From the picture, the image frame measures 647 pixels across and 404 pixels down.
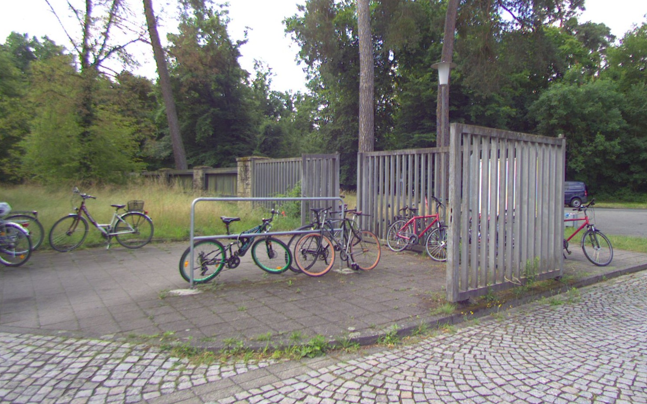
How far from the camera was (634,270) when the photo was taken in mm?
8043

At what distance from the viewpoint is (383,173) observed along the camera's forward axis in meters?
10.2

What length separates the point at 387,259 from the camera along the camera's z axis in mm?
8187

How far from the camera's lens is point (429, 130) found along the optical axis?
127ft

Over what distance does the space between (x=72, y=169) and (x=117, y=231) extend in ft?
69.1

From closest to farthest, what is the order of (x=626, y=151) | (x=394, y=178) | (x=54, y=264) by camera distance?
(x=54, y=264) → (x=394, y=178) → (x=626, y=151)

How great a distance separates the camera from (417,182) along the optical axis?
30.3 ft

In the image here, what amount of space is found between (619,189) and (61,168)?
4779cm

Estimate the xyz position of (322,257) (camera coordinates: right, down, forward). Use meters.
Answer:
(0.00, 0.86, 7.13)

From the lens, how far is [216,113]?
47649mm

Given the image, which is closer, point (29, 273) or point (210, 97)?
point (29, 273)

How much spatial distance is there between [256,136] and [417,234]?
129ft

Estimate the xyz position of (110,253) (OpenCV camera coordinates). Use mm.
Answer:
(-3845, 899, 8333)

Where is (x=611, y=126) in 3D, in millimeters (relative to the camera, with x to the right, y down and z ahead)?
(25221, -6320, 36307)

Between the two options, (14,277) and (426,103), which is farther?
(426,103)

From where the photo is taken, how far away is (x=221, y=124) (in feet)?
165

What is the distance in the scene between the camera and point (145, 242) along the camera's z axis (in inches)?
352

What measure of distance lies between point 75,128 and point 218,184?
30.3 feet

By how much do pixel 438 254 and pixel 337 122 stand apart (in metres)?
32.9

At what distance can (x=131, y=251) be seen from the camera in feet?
28.0

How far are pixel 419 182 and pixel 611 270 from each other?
12.8 feet

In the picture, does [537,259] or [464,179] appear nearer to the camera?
[464,179]

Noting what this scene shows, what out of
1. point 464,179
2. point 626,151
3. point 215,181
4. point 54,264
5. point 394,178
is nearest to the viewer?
point 464,179
